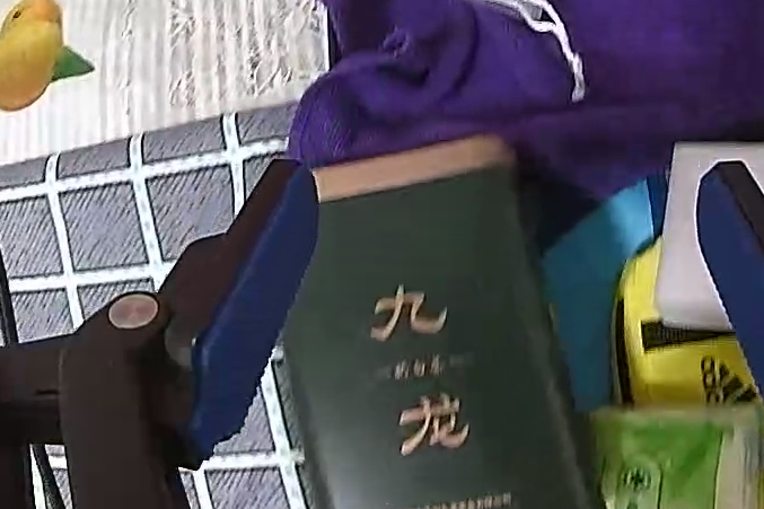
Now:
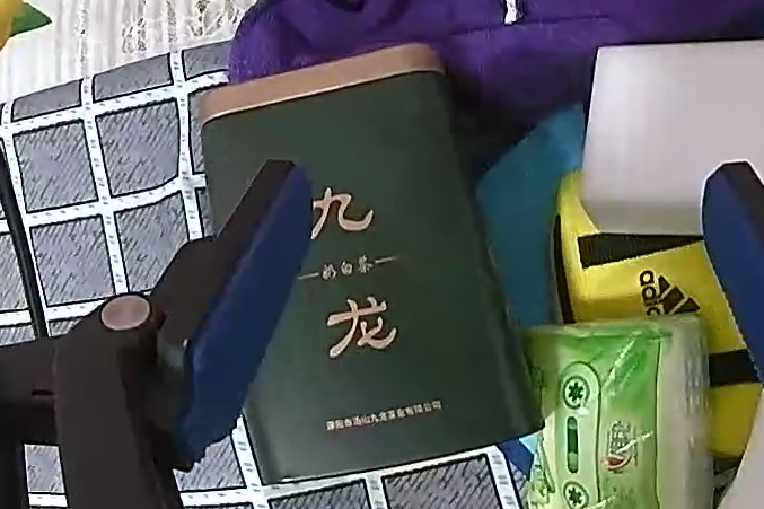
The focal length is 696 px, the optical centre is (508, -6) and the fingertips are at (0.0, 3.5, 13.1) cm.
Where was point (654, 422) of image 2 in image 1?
[711, 508]
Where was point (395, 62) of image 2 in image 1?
[467, 156]
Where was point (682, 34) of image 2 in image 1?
[754, 123]
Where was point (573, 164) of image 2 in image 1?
[637, 247]
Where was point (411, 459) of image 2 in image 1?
out of view
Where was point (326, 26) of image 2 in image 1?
[389, 100]
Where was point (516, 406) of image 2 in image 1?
[583, 500]
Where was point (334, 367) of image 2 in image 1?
[405, 461]
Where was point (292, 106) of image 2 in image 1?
[366, 200]
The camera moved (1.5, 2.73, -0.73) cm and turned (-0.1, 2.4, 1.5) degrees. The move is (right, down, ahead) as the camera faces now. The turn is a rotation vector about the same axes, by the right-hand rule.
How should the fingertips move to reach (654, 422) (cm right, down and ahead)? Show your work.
In image 1: (711, 508)
Lens distortion: too large to triangulate
Depth ≈ 15.8 cm
Right of the camera ≈ 3.9 cm
Down from the camera ≈ 11.5 cm
From the fingertips = (right, down, depth) - fingertips = (3.9, 11.5, 15.8) - (0.0, 3.5, 13.1) = (3.9, 8.0, 2.7) cm
Is that point where the fingertips would close? no
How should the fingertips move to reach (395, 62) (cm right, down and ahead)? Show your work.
In image 1: (467, 156)
Lens distortion: small
With the camera's turn undone = (467, 156) rotated by (0.1, -2.4, -1.5) degrees = (442, 157)
Parallax in y = 157 - 62 = 95 px
Pixels from centre = 157 - (-6) = 163 px
Depth = (focal length × move down - pixels from centre × move ahead) / parallax = (696 × 2.73 - 163 × (-0.73)) / 95 = (1900.08 - (-118.99)) / 95 = 2019.07 / 95 = 21.3 cm
Right of the camera = (x - centre x) × depth / focal length = (395 - 508) × 21.3 / 696 = -3.5 cm
Down from the camera = (y - centre y) × depth / focal length = (62 - (-6)) × 21.3 / 696 = 2.1 cm
From the fingertips = (right, down, depth) - fingertips = (-3.5, 2.1, 21.3) - (0.0, 3.5, 13.1) = (-3.5, -1.4, 8.2) cm
Is that point where the fingertips would close? no
